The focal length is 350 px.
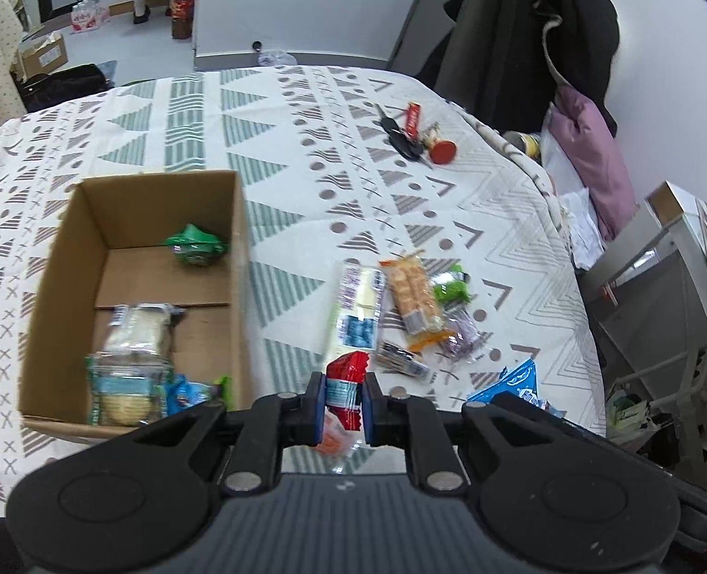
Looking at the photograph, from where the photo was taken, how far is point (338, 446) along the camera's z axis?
260mm

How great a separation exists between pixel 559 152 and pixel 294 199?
490mm

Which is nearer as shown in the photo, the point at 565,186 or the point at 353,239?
the point at 353,239

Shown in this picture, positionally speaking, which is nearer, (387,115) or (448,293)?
(448,293)

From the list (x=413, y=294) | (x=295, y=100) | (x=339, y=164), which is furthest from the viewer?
(x=295, y=100)

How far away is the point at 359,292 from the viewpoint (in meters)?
0.307

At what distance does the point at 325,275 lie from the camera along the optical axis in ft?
1.120

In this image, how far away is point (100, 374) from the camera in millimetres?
206

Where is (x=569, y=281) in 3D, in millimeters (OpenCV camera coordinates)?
(290, -9, 396)

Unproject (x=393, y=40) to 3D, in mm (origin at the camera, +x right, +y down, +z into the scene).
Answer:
(202, -1194, 1349)

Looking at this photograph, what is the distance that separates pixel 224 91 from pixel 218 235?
0.305 metres

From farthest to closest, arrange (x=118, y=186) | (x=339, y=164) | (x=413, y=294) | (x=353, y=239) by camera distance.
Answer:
(x=339, y=164) > (x=353, y=239) > (x=413, y=294) > (x=118, y=186)

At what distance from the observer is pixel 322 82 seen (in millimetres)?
503

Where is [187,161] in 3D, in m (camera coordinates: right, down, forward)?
(-0.203, -0.156, 0.370)

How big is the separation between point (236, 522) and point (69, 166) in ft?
1.653

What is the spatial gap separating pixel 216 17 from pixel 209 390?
1511 millimetres

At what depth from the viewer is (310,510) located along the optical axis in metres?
0.050

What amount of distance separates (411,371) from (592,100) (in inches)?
27.03

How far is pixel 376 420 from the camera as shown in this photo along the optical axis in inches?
3.81

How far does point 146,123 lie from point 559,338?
2.057 ft

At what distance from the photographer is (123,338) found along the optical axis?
214 millimetres

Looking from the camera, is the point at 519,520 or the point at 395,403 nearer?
the point at 519,520

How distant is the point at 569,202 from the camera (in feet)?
1.668
